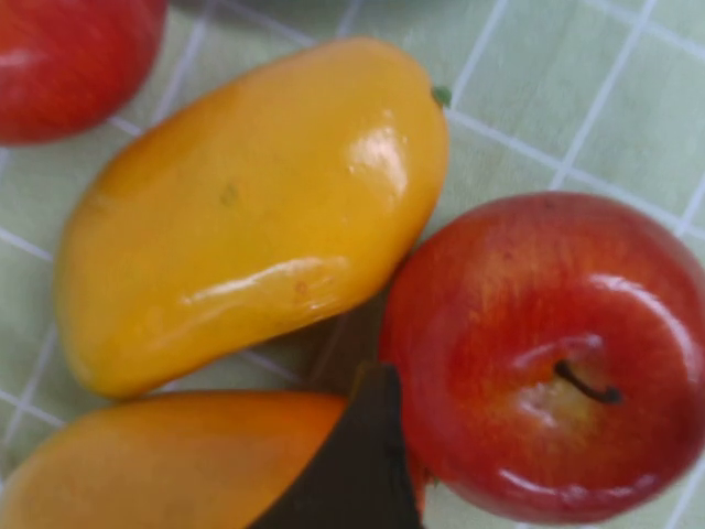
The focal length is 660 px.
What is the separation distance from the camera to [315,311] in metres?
0.161

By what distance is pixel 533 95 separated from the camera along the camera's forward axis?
0.651 feet

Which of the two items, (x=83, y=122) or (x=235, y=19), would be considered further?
(x=235, y=19)

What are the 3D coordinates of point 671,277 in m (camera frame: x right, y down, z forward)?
(0.067, 0.001, 0.139)

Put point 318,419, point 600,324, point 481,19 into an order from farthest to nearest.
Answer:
1. point 481,19
2. point 318,419
3. point 600,324

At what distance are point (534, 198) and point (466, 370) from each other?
43mm

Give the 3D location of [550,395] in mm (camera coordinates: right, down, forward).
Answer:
(42, 25, 138)

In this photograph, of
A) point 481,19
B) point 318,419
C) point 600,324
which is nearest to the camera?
point 600,324

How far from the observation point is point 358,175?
15.3 centimetres

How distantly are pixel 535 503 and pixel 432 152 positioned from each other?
0.083 m

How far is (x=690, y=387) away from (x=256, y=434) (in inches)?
3.88

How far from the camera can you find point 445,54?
0.654 feet

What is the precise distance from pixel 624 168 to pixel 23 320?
0.192m

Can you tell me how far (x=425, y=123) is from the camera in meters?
0.160

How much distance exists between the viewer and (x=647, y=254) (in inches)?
5.52

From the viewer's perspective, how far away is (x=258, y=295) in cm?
15.7

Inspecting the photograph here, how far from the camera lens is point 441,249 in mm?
152

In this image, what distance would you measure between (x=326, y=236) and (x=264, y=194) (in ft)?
0.056

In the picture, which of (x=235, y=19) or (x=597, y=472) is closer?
(x=597, y=472)

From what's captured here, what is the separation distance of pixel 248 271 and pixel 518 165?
9.2cm

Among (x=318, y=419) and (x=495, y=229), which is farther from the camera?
(x=318, y=419)

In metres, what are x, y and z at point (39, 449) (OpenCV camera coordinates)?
(-0.083, 0.048, 0.181)

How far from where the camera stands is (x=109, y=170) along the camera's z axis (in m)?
0.171
